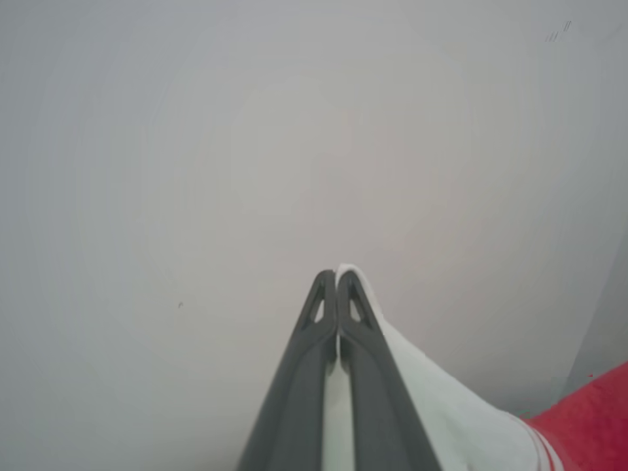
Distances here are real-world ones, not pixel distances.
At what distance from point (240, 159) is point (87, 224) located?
0.181m

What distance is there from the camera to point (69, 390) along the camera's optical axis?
444 mm

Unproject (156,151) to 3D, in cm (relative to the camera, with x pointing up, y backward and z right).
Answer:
(9.0, -35.3, -16.8)

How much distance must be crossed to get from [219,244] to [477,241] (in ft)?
1.185

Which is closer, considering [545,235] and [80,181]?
[80,181]

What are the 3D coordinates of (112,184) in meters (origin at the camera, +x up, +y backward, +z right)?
(0.055, -0.357, -0.216)

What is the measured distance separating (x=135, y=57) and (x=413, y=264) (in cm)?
41.3

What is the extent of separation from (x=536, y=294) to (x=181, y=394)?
0.587 m

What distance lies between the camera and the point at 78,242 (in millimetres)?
373

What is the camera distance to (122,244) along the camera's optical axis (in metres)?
0.382

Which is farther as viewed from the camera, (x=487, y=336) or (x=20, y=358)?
(x=487, y=336)

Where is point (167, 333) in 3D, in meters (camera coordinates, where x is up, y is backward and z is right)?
(-0.128, -0.435, -0.190)

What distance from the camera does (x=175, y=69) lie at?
33.2 centimetres

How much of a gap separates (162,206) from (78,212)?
0.281 ft

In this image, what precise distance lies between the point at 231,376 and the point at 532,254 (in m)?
0.499

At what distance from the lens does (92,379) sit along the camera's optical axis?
445 mm

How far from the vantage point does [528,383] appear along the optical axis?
2.077ft

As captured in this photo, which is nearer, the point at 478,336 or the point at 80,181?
the point at 80,181

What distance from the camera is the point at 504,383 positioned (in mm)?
616

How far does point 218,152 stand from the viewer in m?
0.363

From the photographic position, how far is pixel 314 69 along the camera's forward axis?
0.349 m
